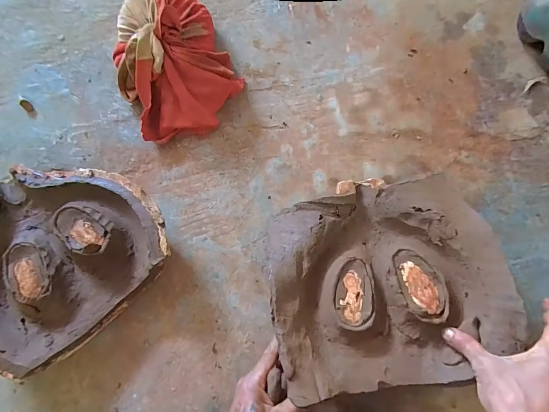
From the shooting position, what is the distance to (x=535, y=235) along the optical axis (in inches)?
19.71

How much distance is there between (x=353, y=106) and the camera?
1.753 feet

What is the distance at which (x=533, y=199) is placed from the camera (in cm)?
51.4

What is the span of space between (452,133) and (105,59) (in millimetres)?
614

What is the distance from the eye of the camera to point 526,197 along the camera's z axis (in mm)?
513

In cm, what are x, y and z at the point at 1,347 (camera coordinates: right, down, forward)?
(-34.3, 17.8, 37.9)

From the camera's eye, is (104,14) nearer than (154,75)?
No

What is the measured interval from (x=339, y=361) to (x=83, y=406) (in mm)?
360

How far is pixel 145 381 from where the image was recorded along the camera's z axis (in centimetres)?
44.0

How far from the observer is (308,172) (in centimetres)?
51.1

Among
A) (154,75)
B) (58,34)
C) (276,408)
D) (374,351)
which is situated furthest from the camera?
(58,34)

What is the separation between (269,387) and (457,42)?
0.65 metres

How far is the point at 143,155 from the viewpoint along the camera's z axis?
0.51 m

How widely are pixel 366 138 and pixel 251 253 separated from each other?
274 millimetres

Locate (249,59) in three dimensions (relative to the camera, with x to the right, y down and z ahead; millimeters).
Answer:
(-46, -261, 542)

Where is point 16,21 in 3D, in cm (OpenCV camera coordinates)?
(-46.1, -33.0, 52.4)

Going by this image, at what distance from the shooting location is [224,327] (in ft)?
1.50

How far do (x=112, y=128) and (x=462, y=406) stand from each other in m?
0.68

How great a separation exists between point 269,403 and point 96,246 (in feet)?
0.98

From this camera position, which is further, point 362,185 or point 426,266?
point 362,185

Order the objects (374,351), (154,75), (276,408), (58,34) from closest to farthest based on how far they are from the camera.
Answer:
(276,408)
(374,351)
(154,75)
(58,34)

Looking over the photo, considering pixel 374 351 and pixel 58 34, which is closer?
pixel 374 351

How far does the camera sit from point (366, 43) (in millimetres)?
560
